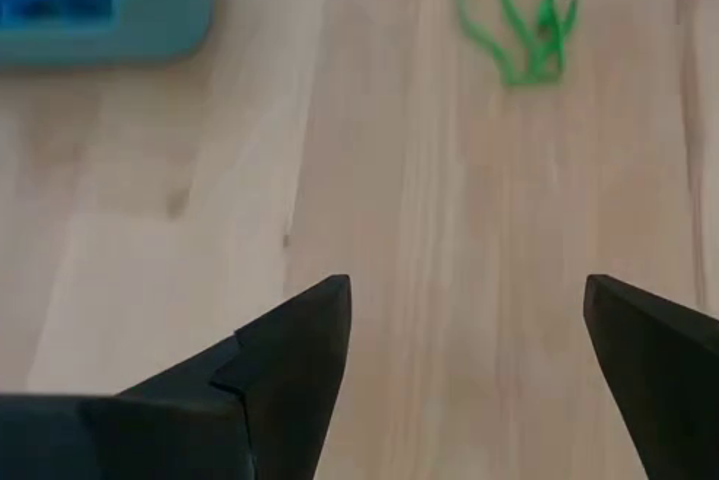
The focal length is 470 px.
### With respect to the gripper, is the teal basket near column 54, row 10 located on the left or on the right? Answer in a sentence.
The teal basket near column 54, row 10 is positioned to the gripper's left.

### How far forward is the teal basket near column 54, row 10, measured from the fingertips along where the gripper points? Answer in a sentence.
The forward offset of the teal basket near column 54, row 10 from the gripper's fingertips along the gripper's pointing direction is 114 mm.

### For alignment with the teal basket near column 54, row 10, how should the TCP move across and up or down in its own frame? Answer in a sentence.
To center the teal basket near column 54, row 10 on the tool axis, the gripper moves 164 mm left and 71 mm up.

